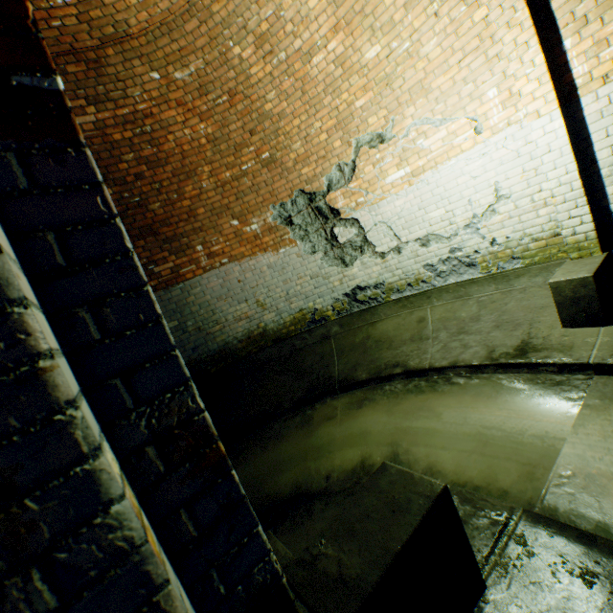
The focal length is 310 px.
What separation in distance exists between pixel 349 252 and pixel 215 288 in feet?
7.96

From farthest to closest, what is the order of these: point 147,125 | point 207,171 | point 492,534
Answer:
point 207,171 > point 147,125 > point 492,534

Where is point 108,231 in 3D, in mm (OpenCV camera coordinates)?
(-492, -187, 763)

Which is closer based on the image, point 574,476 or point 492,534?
point 492,534

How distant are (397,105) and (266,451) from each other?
4.73 metres

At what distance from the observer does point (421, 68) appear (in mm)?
3748

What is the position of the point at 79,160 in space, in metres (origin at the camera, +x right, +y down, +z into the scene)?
(-0.55, -0.36, 0.75)

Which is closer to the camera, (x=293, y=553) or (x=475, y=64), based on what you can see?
(x=293, y=553)

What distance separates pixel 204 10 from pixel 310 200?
8.61 feet

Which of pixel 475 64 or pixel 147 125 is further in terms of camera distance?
pixel 147 125

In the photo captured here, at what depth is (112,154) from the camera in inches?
169

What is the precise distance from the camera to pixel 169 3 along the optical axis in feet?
10.1

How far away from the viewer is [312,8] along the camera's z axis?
3.52m

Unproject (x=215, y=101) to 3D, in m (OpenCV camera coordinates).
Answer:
(-1.28, -2.88, 4.30)

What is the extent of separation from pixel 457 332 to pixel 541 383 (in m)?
1.36

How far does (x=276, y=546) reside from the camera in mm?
1506

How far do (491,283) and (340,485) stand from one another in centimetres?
337

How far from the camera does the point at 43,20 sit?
277 centimetres

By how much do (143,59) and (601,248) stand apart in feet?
18.2

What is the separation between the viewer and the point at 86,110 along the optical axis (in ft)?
12.5

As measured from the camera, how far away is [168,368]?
0.80 m

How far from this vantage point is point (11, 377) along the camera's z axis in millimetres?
476

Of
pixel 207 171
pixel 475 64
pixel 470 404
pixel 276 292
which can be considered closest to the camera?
pixel 470 404
